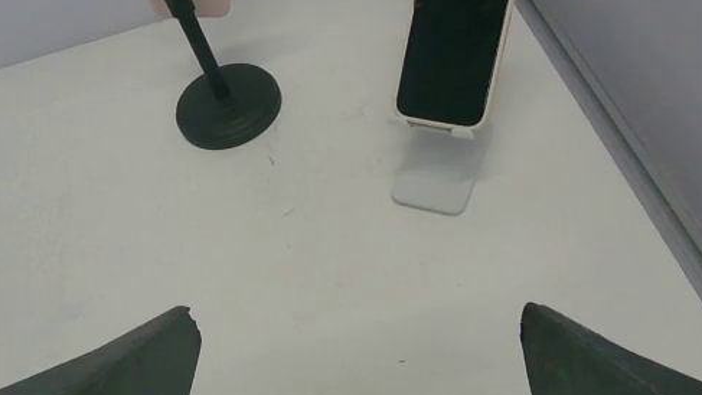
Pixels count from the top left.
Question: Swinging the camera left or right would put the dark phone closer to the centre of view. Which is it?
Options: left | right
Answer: right

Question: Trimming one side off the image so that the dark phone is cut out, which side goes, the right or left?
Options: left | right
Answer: right

